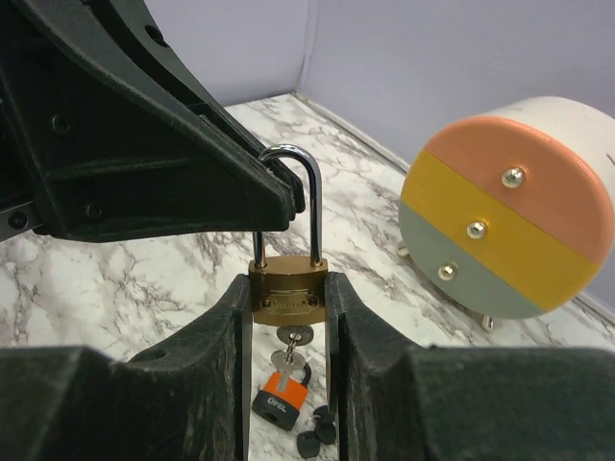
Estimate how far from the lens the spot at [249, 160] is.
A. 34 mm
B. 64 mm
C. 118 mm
C
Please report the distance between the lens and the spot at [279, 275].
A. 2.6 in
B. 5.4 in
B
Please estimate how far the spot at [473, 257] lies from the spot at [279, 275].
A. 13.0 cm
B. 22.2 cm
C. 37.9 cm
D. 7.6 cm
C
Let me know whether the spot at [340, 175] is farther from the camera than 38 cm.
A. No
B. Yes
B
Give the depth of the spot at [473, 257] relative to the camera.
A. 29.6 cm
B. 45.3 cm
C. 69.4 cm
B
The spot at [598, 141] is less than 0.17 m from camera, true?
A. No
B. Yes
A
